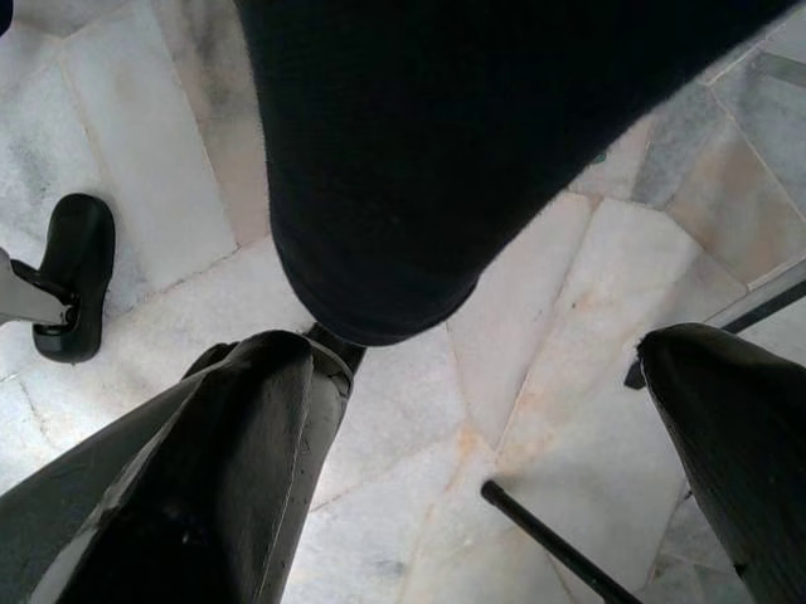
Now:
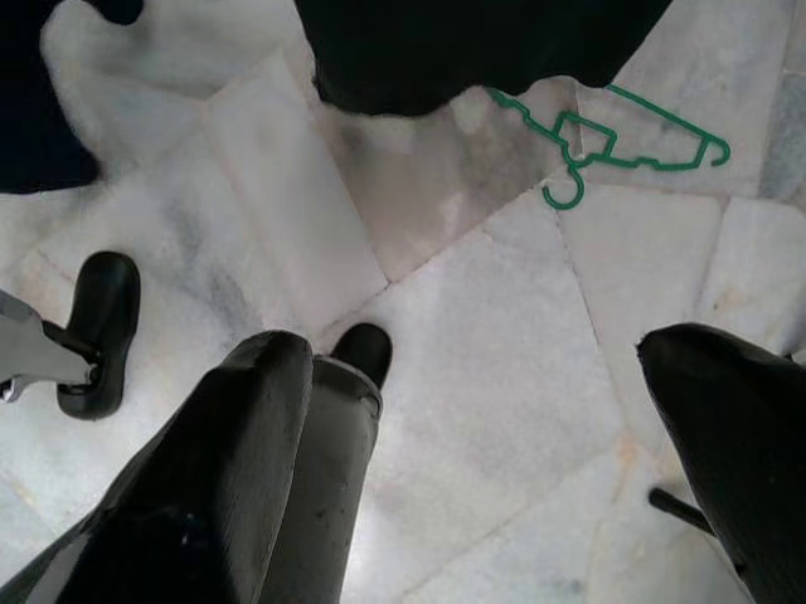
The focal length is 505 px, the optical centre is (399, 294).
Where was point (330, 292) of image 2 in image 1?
[178, 249]
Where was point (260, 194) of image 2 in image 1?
[114, 142]
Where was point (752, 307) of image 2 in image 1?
[612, 313]
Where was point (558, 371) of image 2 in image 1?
[403, 355]
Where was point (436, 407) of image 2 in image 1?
hidden
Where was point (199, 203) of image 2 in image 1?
[50, 144]
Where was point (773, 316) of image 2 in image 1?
[633, 324]
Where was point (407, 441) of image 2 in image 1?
hidden
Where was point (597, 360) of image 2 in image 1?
[445, 348]
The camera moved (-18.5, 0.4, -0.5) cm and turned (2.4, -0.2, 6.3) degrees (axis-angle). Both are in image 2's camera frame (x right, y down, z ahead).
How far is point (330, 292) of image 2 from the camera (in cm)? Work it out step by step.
Match in image 1: (178, 249)
Lens distortion: small
Corrected for the turn = (178, 249) rotated by (-2.4, 0.2, -6.3) degrees = (178, 295)
Parallax in x = 178 − 330 = -152 px
Pixels from centre = 178 − 399 = -221 px
Depth = (focal length × move right − pixels from centre × move ahead) / parallax = (505 × (-18.5) − (-221) × (-0.5)) / (-152) = (-9342.5 − 110.5) / (-152) = -9453 / (-152) = 62.2 cm
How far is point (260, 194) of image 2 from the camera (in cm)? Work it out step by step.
Match in image 1: (114, 142)
Lens distortion: small
Corrected for the turn = (114, 142) rotated by (-2.4, 0.2, -6.3) degrees = (106, 197)
Parallax in x = 106 − 260 = -154 px
Pixels from centre = 106 − 399 = -293 px
Depth = (focal length × move right − pixels from centre × move ahead) / parallax = (505 × (-18.5) − (-293) × (-0.5)) / (-154) = (-9342.5 − 146.5) / (-154) = -9489 / (-154) = 61.6 cm
